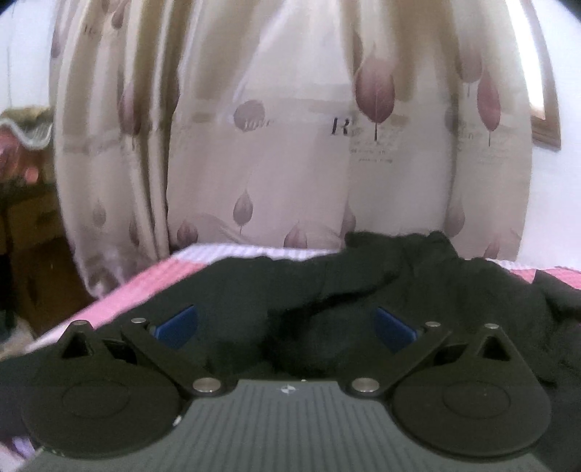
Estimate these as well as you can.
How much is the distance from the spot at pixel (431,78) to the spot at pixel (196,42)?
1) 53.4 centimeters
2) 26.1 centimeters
1)
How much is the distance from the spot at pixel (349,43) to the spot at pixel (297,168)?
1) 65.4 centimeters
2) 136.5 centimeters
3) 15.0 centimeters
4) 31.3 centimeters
4)
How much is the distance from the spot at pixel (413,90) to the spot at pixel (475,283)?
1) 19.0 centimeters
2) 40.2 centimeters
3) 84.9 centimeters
2)
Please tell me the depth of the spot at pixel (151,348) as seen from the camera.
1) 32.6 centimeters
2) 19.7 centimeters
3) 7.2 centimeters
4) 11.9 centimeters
3)
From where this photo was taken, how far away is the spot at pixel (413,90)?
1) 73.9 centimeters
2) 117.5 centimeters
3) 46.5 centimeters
3)
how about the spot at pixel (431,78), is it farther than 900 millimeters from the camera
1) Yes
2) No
2)
